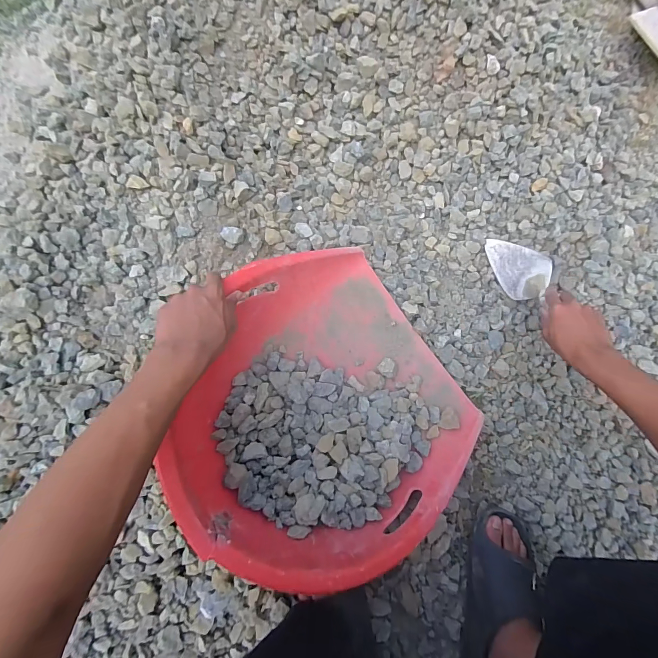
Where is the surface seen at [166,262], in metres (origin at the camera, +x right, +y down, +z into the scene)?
(-0.281, -0.117, 0.657)

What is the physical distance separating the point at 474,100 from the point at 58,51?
2.728ft

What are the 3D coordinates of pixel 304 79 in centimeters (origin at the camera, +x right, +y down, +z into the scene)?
(-4.3, -46.8, 68.5)

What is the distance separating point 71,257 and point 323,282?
1.434 ft

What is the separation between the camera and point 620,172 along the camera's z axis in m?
0.73

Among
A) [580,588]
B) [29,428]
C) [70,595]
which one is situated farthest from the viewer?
[29,428]

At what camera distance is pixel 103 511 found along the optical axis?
0.877ft

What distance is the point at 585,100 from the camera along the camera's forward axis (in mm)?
746

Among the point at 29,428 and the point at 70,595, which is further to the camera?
the point at 29,428

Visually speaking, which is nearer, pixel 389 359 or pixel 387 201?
pixel 389 359

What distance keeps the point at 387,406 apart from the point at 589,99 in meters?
0.81

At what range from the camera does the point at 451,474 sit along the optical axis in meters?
0.52

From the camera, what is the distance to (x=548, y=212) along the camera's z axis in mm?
665

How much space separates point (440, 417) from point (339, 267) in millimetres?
302

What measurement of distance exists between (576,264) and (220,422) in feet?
2.30

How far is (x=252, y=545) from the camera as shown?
0.40m

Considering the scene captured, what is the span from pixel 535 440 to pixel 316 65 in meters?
0.79

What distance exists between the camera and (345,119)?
72.2 cm

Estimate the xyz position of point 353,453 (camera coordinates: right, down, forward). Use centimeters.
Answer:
(3.9, 18.3, 52.3)

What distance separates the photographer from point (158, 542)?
51.8 cm

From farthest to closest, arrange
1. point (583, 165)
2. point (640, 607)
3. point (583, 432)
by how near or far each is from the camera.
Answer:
1. point (583, 165)
2. point (583, 432)
3. point (640, 607)

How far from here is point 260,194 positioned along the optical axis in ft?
2.22

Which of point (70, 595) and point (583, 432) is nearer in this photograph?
point (70, 595)
